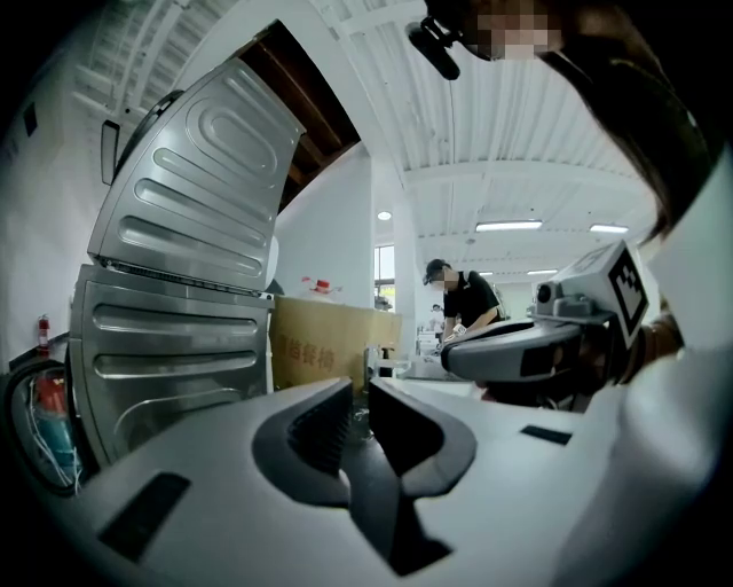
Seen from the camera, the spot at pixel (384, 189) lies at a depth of 1889 millimeters.
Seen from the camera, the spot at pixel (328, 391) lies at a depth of 87 millimeters.
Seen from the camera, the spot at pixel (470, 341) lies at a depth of 117 millimeters.
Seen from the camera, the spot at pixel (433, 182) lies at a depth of 1777 millimeters.
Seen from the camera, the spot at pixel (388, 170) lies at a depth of 1575 millimeters.
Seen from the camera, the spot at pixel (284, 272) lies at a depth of 1536 millimeters.
